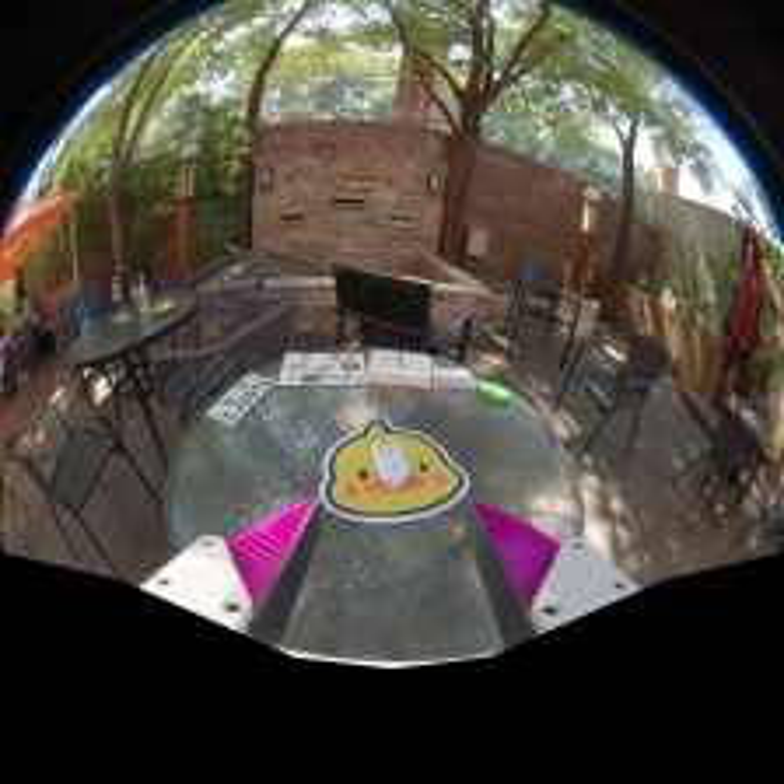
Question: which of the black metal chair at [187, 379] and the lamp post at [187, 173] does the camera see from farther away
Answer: lamp post

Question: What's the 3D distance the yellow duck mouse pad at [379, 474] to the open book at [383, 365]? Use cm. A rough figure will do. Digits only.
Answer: 33

